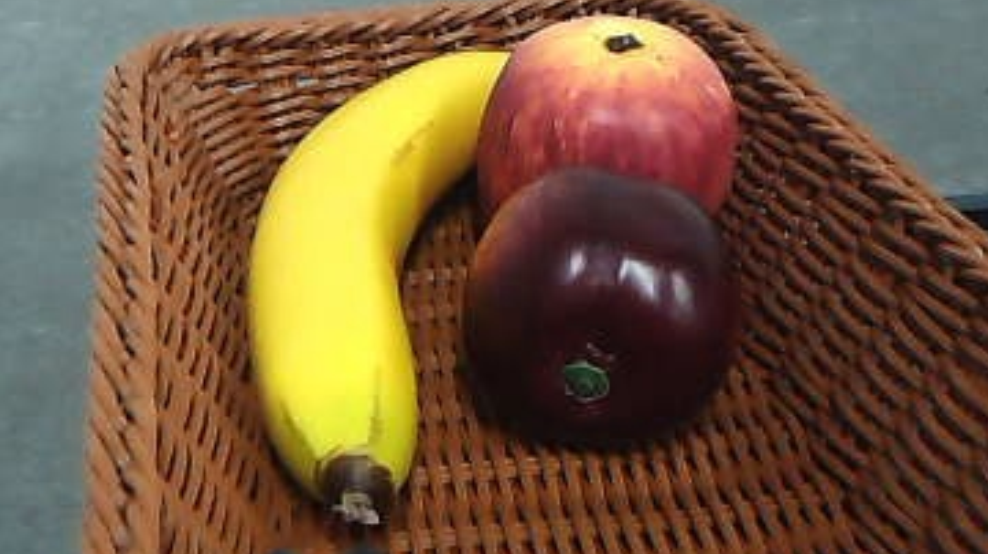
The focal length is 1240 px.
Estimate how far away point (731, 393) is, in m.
0.31
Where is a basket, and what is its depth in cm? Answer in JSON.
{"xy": [852, 530], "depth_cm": 27.1}
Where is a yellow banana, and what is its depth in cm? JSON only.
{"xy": [347, 286], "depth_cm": 29.1}
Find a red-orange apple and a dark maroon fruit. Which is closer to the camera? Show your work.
Red-orange apple: pixel (610, 105), depth ~ 31.6 cm
Dark maroon fruit: pixel (599, 308), depth ~ 27.0 cm
Compare the depths: 27.0 < 31.6
Closer: dark maroon fruit
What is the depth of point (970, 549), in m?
0.25
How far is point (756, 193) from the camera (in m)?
0.34
